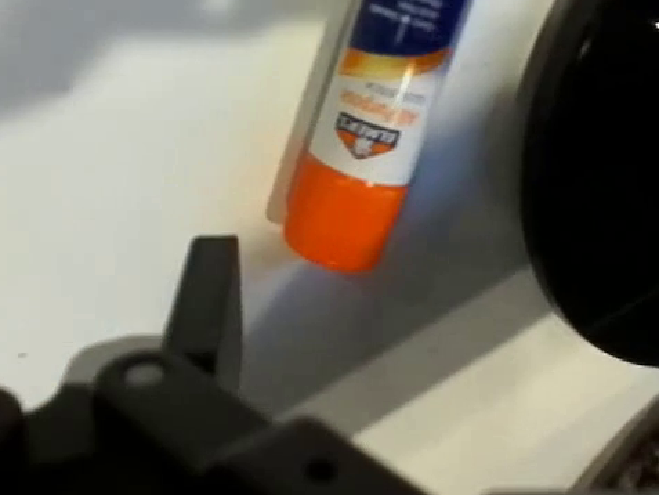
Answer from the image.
Under 14 cm from the camera, point [498, 187]? (yes/no)
Answer:
no
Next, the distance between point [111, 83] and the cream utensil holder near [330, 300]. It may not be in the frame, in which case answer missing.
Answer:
missing
How long would a straight line from the paper glue stick near [387, 57] to point [350, 262] be? It may not be in the frame, in which case answer missing.
Answer:
5.4 cm
Estimate how far from the lens point [148, 170] is.
Answer:
25.1 cm
